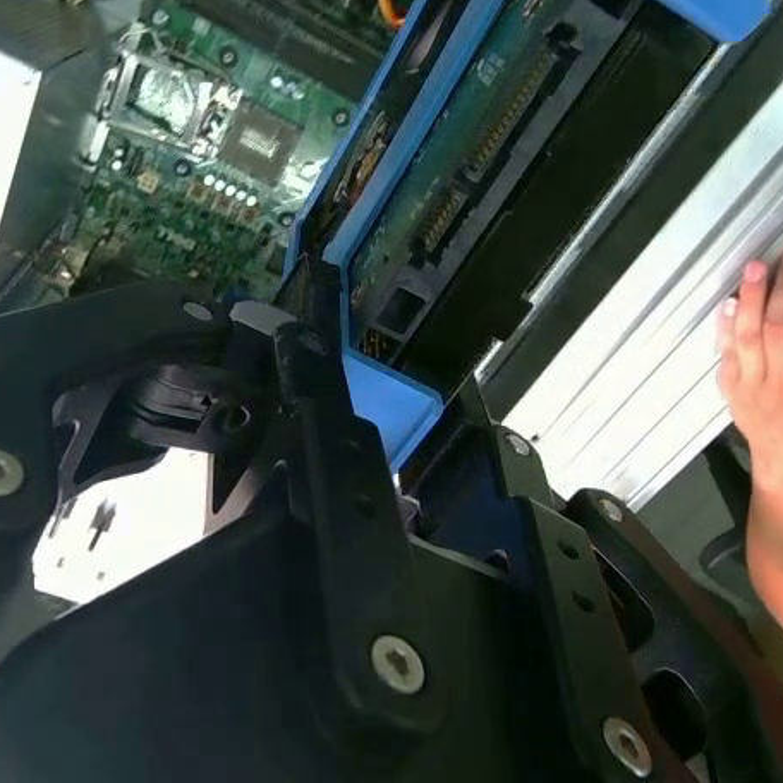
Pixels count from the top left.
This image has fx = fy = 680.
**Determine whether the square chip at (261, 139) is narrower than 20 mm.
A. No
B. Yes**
A.

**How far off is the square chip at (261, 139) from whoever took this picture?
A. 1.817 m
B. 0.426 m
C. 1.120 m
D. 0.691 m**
B.

